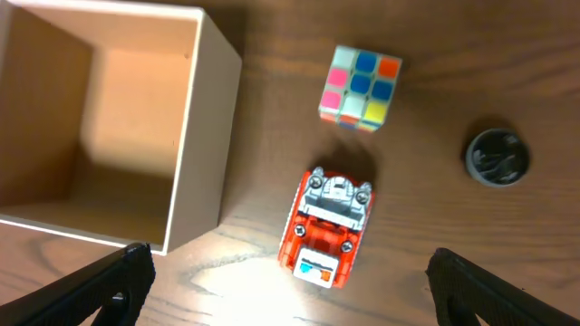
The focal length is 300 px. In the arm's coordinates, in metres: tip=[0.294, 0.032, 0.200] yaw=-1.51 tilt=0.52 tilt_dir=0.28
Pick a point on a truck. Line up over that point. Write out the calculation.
Truck: pixel (328, 225)
Going straight down, the gripper lands at: (310, 218)
Gap right in the image ≈ 0.015 m
Gap up in the image ≈ -0.006 m
Image right, in the arm's axes = (cos(yaw), sin(yaw)) = (cos(-1.51), sin(-1.51)) = (0.061, -0.998)
Image up, in the arm's axes = (-sin(yaw), cos(yaw)) = (0.998, 0.061)
Move = gap right * image right + gap up * image up = 0.015 * (0.061, -0.998) + (-0.006) * (0.998, 0.061) = (-0.005, -0.015) m
New position = tip + move = (0.294, 0.032) + (-0.005, -0.015) = (0.289, 0.017) m
Distance to move = sqrt((-0.005)^2 + (-0.015)^2) = 0.016 m
Lined up to begin with (within 0.02 m)? 0.016 < 0.02, so yes
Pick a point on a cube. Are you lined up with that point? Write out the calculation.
Cube: pixel (360, 88)
Going straight down, the gripper lands at: (310, 218)
Gap right in the image ≈ 0.042 m
Gap up in the image ≈ 0.107 m
Image right, in the arm's axes = (cos(yaw), sin(yaw)) = (cos(-1.51), sin(-1.51)) = (0.061, -0.998)
Image up, in the arm's axes = (-sin(yaw), cos(yaw)) = (0.998, 0.061)
Move = gap right * image right + gap up * image up = 0.042 * (0.061, -0.998) + 0.107 * (0.998, 0.061) = (0.109, -0.035) m
New position = tip + move = (0.294, 0.032) + (0.109, -0.035) = (0.403, -0.003) m
Distance to move = sqrt(0.109^2 + (-0.035)^2) = 0.114 m
Lined up (within 0.02 m)? 0.114 >= 0.02, so no
